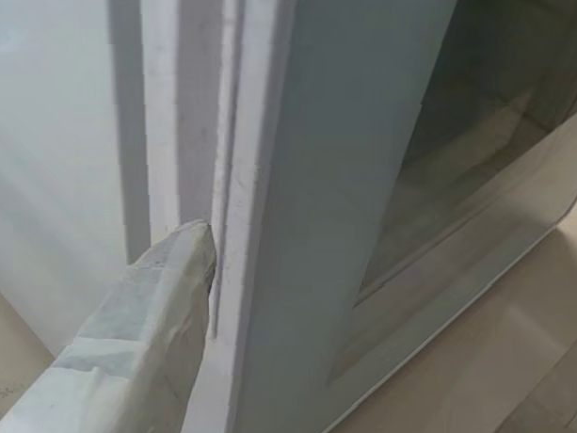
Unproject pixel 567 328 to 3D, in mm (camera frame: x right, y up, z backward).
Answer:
(216, -86, -445)

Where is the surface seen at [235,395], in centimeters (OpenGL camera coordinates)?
(-1.7, -6.1, -20.9)

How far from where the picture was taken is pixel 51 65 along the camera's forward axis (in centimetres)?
18.4

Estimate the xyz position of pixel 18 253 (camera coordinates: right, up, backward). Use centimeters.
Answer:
(-12.8, -1.9, -31.5)

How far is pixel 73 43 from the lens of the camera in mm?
166

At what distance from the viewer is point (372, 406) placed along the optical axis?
1.225 feet

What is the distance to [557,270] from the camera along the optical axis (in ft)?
1.60

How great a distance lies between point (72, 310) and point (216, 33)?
197 millimetres

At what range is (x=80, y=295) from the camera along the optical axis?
26.8 cm

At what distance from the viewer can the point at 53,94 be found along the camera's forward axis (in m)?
0.19

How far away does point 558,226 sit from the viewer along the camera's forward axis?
53.0 cm

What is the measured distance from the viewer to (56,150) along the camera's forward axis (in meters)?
0.21

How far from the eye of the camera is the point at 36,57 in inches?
7.47
